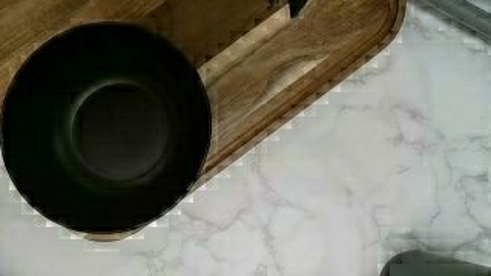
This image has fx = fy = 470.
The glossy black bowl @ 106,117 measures 16.7 centimetres across.
